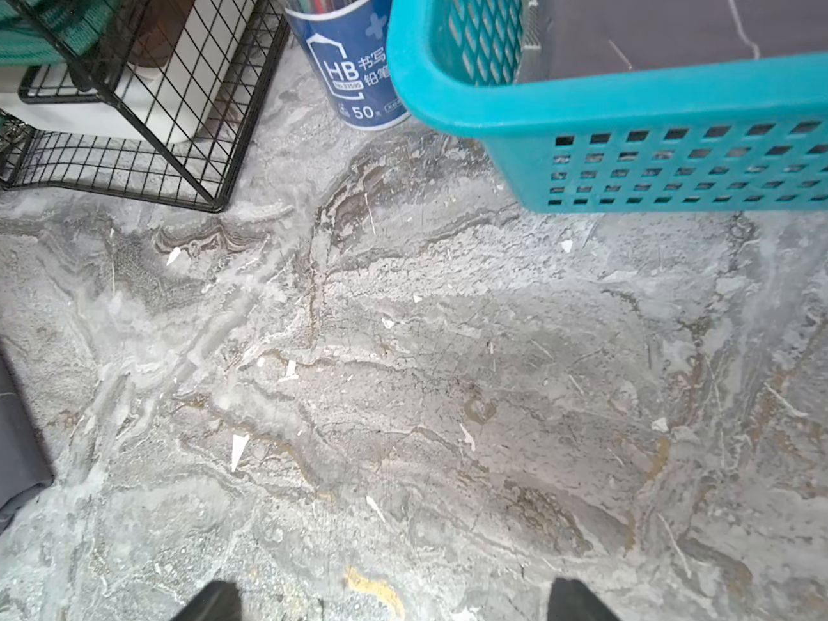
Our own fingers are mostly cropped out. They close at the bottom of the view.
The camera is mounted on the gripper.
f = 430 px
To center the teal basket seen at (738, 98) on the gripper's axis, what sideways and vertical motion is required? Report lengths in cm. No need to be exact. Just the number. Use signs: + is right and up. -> (+8, +9)
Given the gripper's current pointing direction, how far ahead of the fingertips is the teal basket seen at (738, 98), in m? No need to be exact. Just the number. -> 0.06
